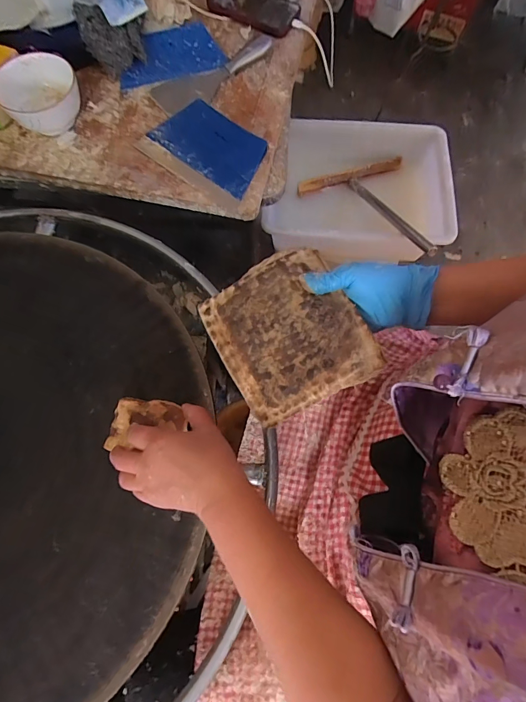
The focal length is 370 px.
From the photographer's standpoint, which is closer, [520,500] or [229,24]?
[520,500]

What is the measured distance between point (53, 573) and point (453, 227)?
78.8 cm

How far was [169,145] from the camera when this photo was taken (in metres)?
0.57

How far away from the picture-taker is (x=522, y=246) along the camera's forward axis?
47.47 inches

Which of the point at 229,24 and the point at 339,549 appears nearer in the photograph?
the point at 339,549

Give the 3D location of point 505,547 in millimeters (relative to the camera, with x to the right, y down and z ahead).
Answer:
(121, 98, 186)

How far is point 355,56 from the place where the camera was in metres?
1.38

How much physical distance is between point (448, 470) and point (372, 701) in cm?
14.8

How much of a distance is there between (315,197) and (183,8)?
40.8cm

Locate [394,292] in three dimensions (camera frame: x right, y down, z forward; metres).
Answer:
(0.128, -0.057, 0.365)

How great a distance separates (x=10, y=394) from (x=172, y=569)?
273 mm

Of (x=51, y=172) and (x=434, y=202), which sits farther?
(x=434, y=202)

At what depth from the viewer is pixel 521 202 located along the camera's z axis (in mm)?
1239

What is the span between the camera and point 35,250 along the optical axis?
0.49m

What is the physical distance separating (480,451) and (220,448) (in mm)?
210

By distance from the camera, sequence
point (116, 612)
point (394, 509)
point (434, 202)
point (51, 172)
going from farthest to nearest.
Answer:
point (434, 202) → point (51, 172) → point (116, 612) → point (394, 509)

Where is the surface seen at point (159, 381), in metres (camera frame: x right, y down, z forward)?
(-0.122, 0.036, 0.434)

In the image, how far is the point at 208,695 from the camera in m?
0.40

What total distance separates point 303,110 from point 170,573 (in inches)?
62.48

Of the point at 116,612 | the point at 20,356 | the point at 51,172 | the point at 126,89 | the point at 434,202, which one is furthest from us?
the point at 434,202

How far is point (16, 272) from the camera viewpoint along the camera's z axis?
1.556ft

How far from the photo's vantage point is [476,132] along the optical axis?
132.0 centimetres

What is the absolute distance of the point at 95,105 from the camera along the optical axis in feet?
1.99
